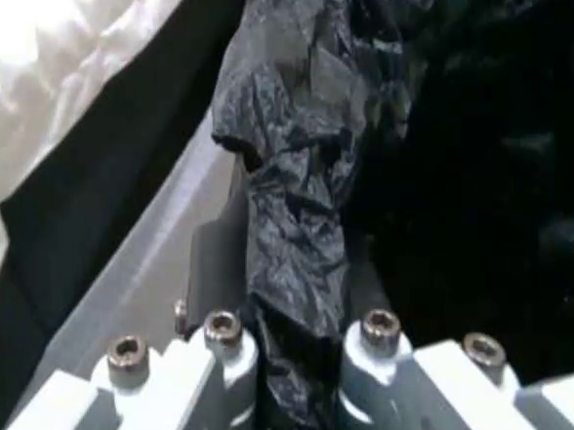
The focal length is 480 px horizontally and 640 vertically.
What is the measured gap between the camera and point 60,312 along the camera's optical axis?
438mm

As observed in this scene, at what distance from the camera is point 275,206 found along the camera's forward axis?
0.389 ft

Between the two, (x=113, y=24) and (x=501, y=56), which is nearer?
(x=501, y=56)

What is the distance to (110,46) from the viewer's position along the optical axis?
45.8 cm

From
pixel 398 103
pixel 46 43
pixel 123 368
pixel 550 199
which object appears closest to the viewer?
pixel 123 368

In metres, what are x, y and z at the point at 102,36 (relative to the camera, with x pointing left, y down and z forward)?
(0.177, -0.129, 0.441)

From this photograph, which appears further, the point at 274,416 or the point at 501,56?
the point at 501,56

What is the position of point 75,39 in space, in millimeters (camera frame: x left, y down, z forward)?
(181, -113, 389)

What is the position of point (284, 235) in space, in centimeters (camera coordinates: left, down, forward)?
(0.1, 0.4, 11.6)

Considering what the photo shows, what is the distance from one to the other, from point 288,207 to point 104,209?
41.9 centimetres

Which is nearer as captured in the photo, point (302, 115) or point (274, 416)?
point (274, 416)

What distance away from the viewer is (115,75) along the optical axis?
19.81 inches

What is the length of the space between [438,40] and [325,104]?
4.9cm

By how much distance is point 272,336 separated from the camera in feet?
0.353

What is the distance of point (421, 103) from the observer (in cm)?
17.1

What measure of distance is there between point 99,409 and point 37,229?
0.377m

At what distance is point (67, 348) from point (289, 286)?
0.392 m

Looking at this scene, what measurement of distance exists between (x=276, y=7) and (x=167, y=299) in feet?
1.422

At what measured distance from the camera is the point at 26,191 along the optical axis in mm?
391

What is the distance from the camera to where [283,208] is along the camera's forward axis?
119 millimetres

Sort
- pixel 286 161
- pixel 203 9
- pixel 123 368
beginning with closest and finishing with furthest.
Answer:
pixel 123 368 → pixel 286 161 → pixel 203 9

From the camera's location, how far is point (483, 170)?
199mm

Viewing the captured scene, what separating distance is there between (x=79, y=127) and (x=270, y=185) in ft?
1.282
